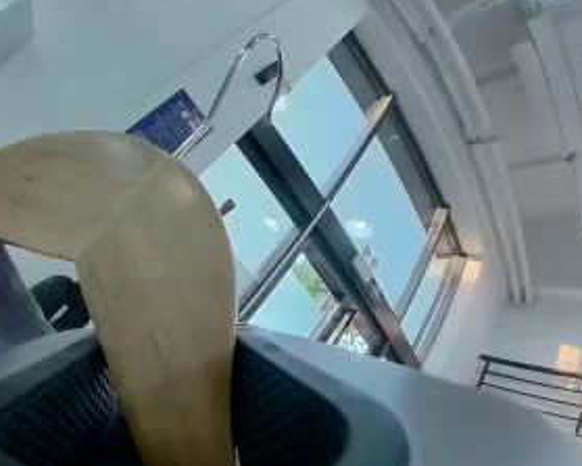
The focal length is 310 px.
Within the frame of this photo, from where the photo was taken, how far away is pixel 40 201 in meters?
0.068

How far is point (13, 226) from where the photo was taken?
2.64 inches

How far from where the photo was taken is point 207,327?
8.3 centimetres

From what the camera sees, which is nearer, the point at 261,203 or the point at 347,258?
the point at 261,203

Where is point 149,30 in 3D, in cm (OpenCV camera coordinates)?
(-72.1, -111.7, 137.9)

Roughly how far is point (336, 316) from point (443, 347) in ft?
6.924

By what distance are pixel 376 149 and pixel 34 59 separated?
3.242 m

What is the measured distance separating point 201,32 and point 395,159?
2804 millimetres

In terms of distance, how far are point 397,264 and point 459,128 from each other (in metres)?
1.790

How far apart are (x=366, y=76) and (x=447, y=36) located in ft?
3.140

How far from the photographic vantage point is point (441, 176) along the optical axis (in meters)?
4.125

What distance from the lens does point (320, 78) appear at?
2.862 m

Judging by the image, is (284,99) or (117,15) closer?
(117,15)

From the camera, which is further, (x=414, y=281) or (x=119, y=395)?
(x=414, y=281)

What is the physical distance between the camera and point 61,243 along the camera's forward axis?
0.225 feet

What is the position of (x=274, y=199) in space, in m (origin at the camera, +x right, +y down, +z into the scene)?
(-0.124, -0.257, 2.507)

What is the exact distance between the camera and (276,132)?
89.83 inches

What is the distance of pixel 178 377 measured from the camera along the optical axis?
0.264 feet

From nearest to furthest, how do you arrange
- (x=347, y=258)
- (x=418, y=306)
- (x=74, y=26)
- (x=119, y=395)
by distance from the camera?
(x=119, y=395), (x=74, y=26), (x=347, y=258), (x=418, y=306)

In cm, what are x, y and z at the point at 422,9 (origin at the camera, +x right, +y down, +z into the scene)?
(148.4, -211.3, 279.5)

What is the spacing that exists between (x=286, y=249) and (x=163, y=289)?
7.810ft

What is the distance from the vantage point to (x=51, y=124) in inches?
43.03

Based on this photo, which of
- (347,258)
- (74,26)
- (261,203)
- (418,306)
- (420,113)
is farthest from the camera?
(418,306)
